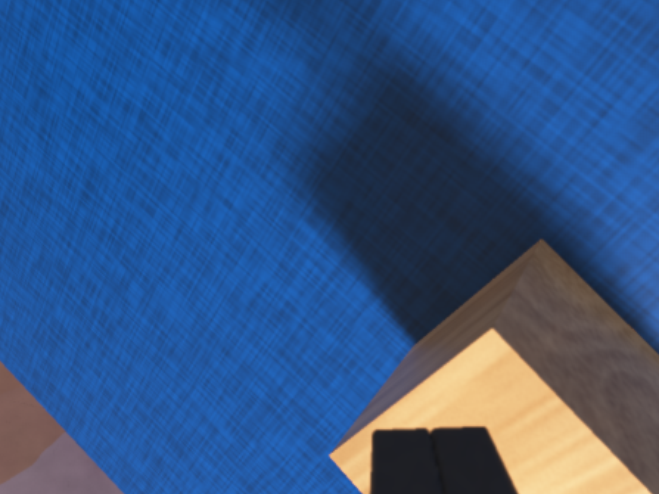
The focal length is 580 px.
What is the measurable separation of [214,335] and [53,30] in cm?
13.5

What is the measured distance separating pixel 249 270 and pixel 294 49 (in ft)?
0.270

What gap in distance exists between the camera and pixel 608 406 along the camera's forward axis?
4.71 inches

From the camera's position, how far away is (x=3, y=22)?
0.784ft

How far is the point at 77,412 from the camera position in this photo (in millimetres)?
304

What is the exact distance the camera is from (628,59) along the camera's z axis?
135mm

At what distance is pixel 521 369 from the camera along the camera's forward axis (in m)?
0.112

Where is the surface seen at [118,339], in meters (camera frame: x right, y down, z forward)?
(-0.095, 0.042, 0.268)

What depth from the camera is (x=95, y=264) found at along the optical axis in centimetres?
26.0

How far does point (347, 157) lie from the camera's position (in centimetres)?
18.2

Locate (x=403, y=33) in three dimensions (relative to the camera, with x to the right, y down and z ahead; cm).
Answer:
(2.1, -6.1, 16.0)

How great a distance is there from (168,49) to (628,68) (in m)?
0.148

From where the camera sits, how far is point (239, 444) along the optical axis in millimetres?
251

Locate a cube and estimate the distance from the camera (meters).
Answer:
(560, 419), 0.112 meters
